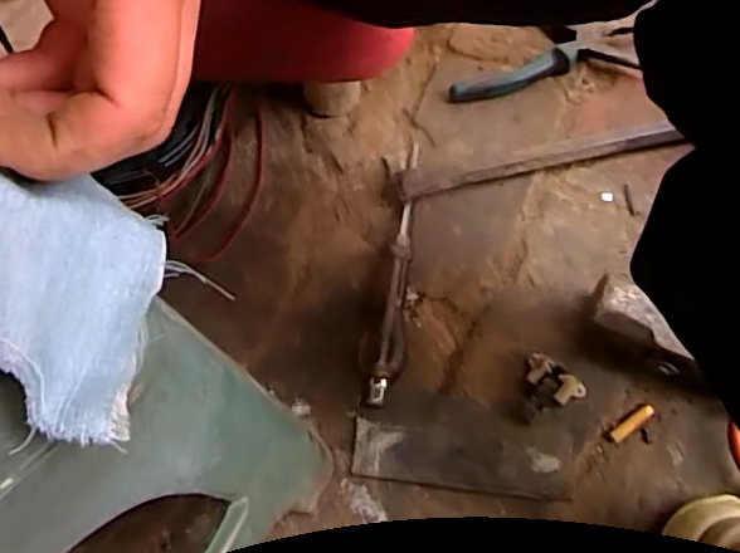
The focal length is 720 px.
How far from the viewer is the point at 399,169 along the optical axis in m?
0.564

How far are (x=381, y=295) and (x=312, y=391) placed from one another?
3.30 inches

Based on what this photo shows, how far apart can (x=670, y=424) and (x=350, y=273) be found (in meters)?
0.239

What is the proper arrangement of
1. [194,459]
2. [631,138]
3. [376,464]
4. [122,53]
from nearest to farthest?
[122,53], [194,459], [376,464], [631,138]

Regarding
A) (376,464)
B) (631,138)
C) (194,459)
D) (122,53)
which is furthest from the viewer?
(631,138)

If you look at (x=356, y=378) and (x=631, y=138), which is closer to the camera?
(x=356, y=378)

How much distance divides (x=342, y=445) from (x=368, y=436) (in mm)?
18

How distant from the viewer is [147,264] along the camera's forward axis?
8.38 inches

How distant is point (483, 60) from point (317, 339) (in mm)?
276

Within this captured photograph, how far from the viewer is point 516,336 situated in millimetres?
500

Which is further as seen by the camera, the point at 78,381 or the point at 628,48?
the point at 628,48

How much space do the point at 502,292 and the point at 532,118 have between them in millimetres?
152

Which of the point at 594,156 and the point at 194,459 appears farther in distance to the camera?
the point at 594,156

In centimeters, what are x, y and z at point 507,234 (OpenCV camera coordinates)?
(10.2, -3.1, 53.6)

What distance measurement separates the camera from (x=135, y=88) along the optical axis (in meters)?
0.176

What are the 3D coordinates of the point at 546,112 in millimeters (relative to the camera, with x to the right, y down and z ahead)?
(141, -131, 577)

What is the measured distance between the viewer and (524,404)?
1.556 feet

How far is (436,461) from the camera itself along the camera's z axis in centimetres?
46.4

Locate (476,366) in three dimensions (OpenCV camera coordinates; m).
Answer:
(0.072, 0.061, 0.491)

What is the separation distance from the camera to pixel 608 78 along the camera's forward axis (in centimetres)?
59.2

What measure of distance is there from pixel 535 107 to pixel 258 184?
9.03 inches

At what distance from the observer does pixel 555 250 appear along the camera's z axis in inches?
20.65

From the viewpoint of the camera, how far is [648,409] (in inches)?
18.58
